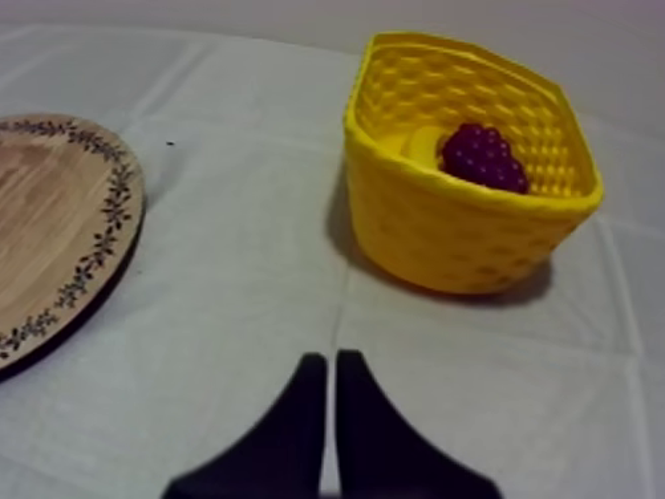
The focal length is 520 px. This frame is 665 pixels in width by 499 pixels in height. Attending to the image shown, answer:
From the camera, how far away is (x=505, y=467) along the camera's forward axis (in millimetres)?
271

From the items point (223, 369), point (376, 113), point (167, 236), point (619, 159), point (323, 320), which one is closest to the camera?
point (223, 369)

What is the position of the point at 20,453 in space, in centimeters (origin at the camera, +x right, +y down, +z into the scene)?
(-17.8, 11.5, 23.7)

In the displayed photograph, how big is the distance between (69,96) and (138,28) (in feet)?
0.608

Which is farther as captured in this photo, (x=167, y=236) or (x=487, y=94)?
(x=487, y=94)

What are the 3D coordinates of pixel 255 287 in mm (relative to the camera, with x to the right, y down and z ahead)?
(-52, 25, 345)

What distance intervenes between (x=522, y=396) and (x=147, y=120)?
0.405 meters

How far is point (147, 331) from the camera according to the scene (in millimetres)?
310

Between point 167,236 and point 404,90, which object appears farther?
point 404,90

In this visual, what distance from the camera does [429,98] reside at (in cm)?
46.0

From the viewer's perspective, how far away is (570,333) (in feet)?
1.141

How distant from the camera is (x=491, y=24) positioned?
0.573 metres

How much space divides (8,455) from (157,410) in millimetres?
96

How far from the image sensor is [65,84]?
50.4cm

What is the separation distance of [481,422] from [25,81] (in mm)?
579

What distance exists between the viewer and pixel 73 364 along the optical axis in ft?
0.932

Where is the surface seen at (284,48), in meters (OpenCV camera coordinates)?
(-0.061, -0.250, 0.607)

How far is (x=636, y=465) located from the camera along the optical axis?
274 mm

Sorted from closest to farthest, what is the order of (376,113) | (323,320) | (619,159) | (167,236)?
(323,320)
(167,236)
(376,113)
(619,159)

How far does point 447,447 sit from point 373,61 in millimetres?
301

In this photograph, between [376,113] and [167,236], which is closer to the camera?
[167,236]

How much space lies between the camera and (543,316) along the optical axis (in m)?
0.357

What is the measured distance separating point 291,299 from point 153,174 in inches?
6.77
